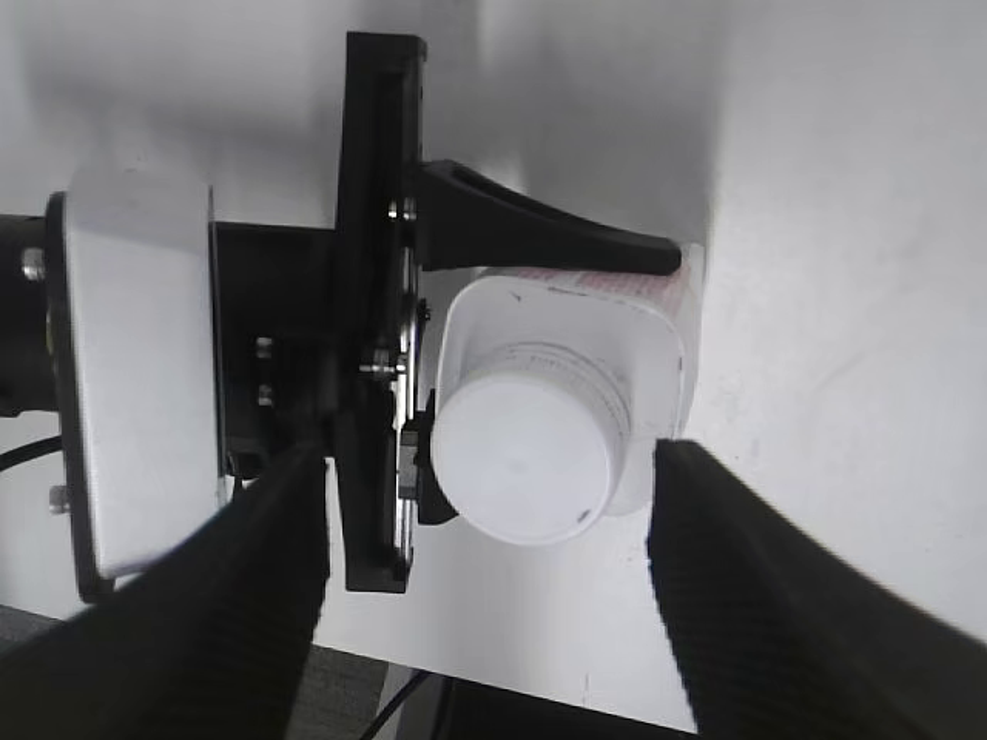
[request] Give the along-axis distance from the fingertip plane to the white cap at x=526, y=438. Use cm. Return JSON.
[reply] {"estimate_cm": 3.0}
